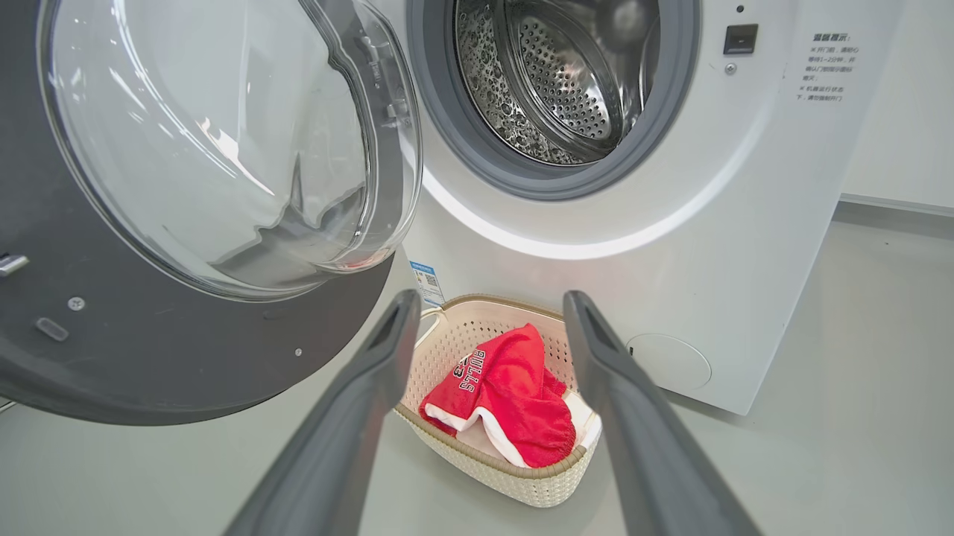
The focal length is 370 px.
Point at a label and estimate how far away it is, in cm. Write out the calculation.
Location: (826, 75)
Endpoints: (818, 103), (840, 33)
Apparent size = √((840 − 818)² + (103 − 33)²) = 73 px
Actual size ≈ 4.3 cm
Depth = focal length × actual size / apparent size = 370 × 4.3 / 73 = 21.8 cm
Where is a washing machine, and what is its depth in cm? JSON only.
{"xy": [591, 146], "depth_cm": 39.3}
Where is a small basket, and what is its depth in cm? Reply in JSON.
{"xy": [475, 317], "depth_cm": 58.7}
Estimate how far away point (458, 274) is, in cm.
63.5
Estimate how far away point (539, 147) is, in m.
0.427
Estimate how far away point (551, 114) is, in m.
0.401
